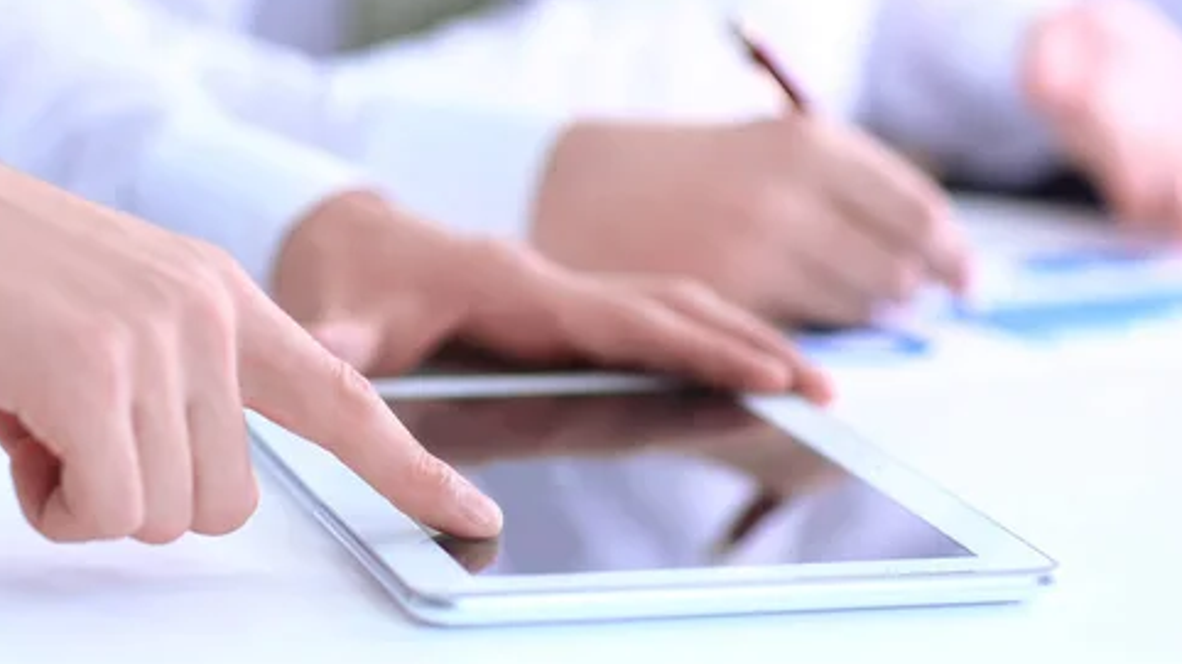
Estimate the distance from the camera to the digital tablet. It's roughly 0.931 m from the lens.
What distance separates the shirt cuff @ [234, 187] from the digital tablet @ [655, 505]? Roughly 0.321 m.
Tell me how long the digital tablet is, end to end. 0.221 m, roughly.
